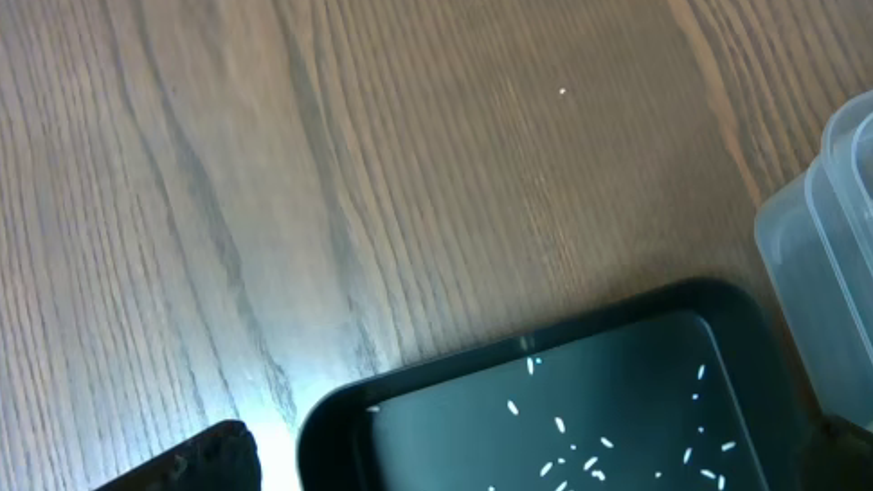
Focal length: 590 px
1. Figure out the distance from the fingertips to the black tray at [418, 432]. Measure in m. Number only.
0.175
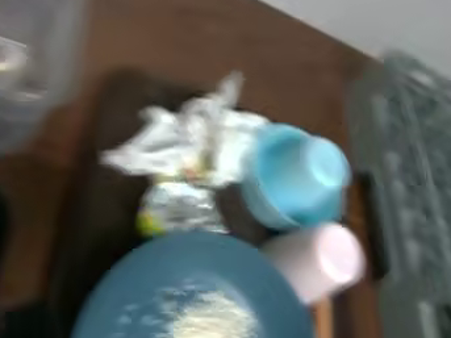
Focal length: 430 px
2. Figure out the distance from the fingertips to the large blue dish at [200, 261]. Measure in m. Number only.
0.287
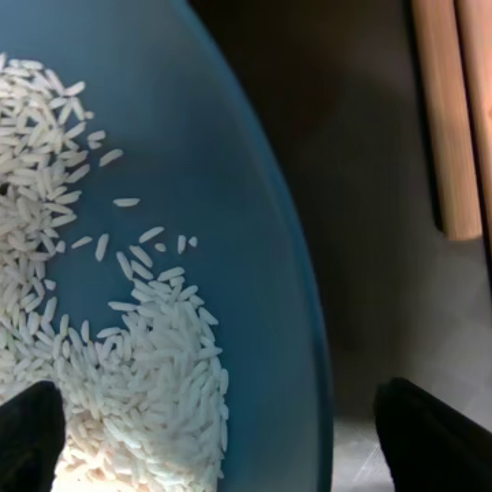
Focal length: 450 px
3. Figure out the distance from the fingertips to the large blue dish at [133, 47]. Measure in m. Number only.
0.075
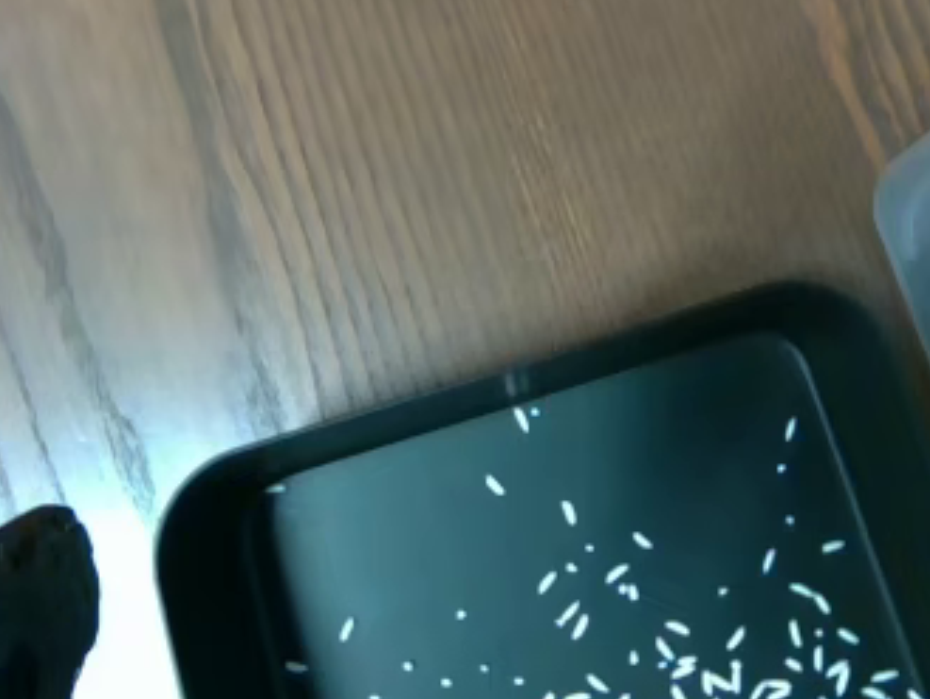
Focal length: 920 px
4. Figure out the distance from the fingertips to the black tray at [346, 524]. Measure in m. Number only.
0.175
